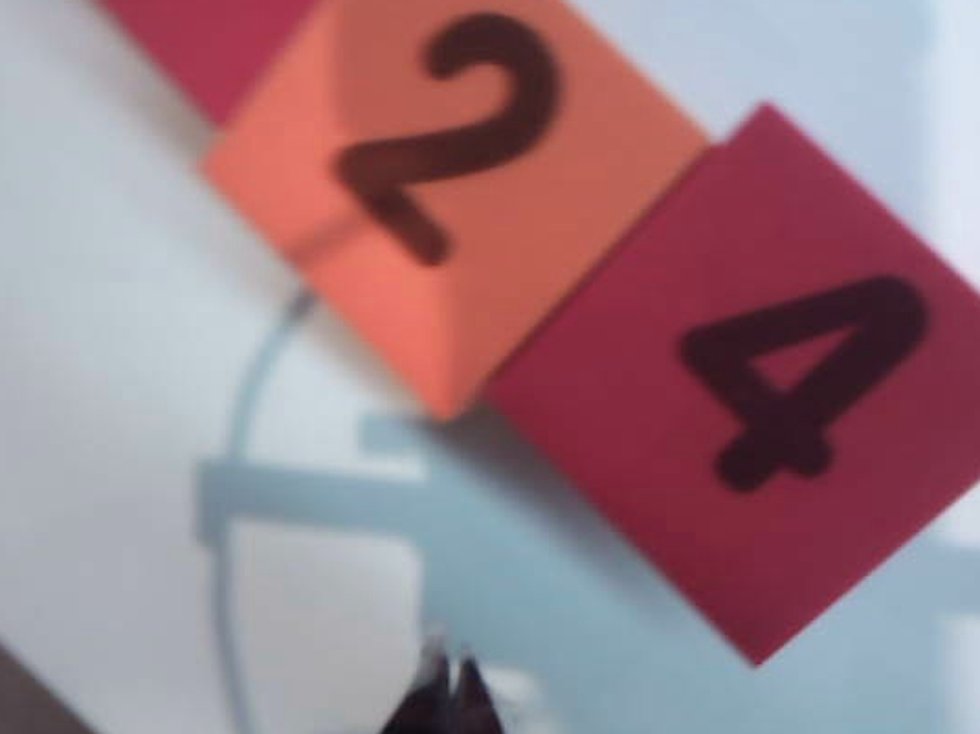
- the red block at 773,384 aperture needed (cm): 5
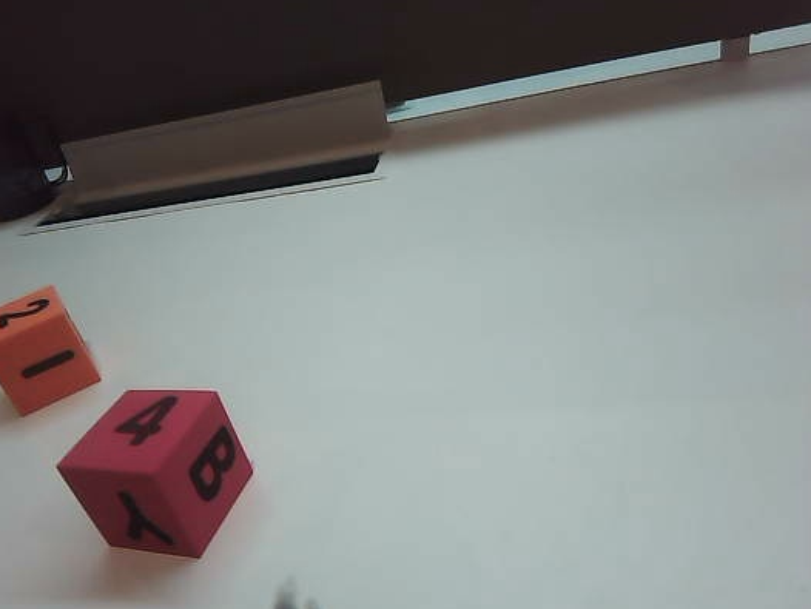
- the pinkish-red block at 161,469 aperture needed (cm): 8
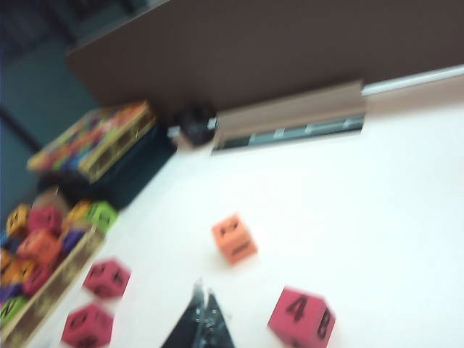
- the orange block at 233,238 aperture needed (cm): 5
